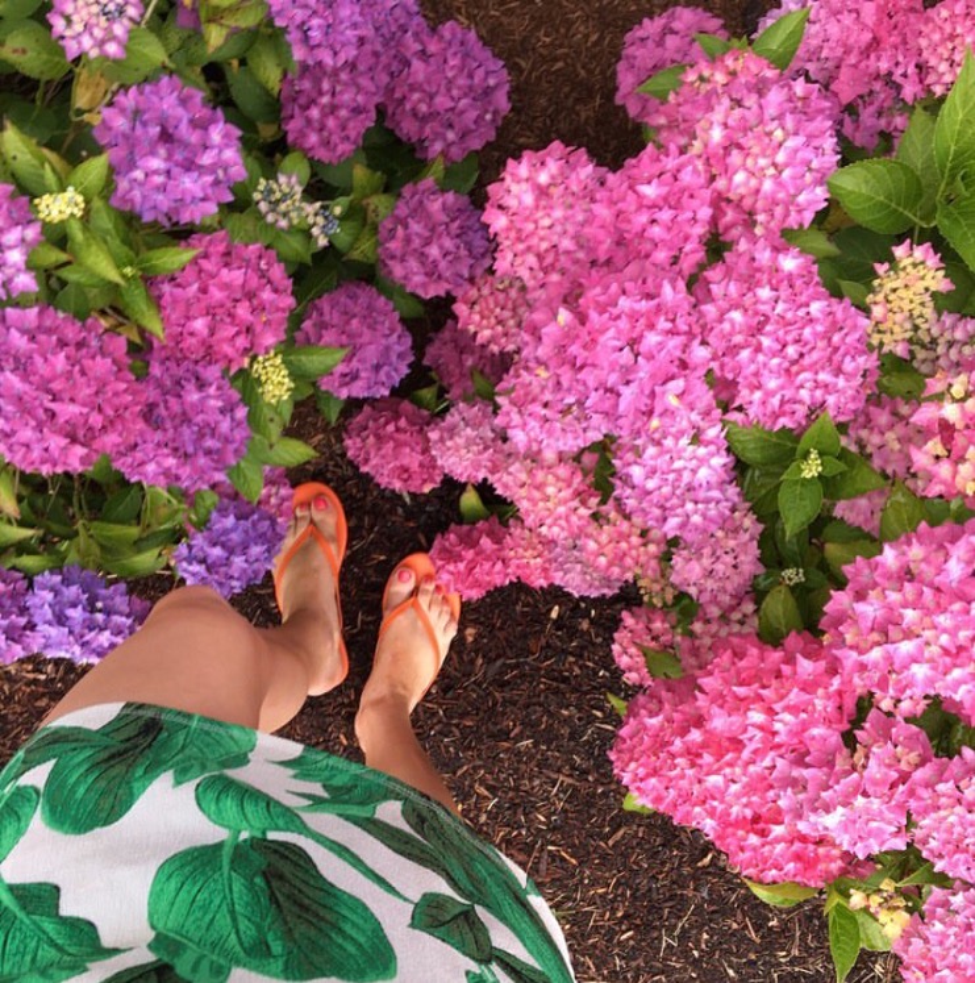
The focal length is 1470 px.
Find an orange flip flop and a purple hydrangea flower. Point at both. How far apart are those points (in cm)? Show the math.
Orange flip flop: pixel (324, 546), depth ≈ 186.7 cm
Purple hydrangea flower: pixel (170, 151), depth ≈ 132.1 cm
Offset across the image ≈ 38.3 cm
Depth offset = 186.7 - 132.1 = 54.6 cm
Straight-line distance = sqrt(offset across the image^2 + depth offset^2) = sqrt(38.3^2 + 54.6^2) = 66.7 cm
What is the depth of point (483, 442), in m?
1.645
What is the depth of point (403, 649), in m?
1.870
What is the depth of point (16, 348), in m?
1.292
